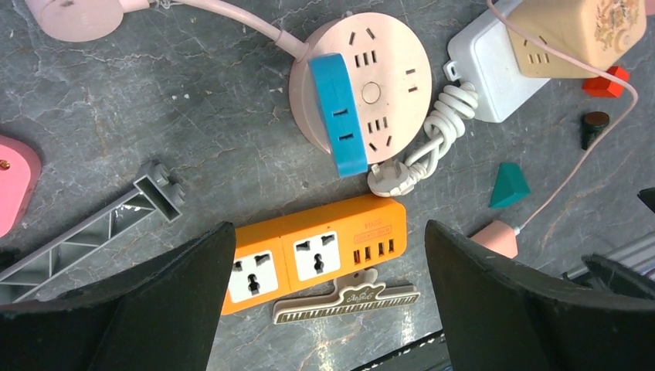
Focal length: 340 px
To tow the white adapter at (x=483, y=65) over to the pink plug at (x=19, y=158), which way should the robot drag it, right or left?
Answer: left
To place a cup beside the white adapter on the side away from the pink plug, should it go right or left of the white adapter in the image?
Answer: right
